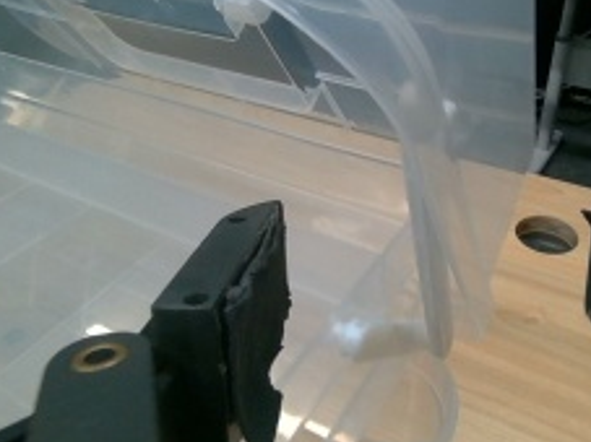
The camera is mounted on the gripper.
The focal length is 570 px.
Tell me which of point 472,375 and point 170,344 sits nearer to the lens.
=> Point 170,344.
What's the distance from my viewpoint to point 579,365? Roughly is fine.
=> 32 cm.
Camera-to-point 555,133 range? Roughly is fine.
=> 176 cm.
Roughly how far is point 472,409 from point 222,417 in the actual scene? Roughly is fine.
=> 28 cm.
